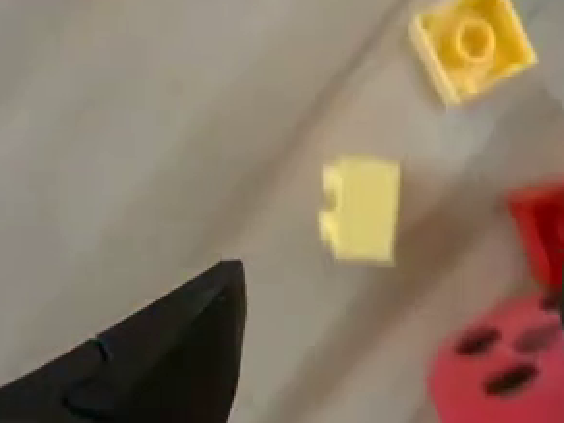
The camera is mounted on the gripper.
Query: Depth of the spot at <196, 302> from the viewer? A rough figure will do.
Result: 3in
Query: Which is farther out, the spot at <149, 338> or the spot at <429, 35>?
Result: the spot at <429, 35>
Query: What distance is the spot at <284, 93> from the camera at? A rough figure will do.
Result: 9in
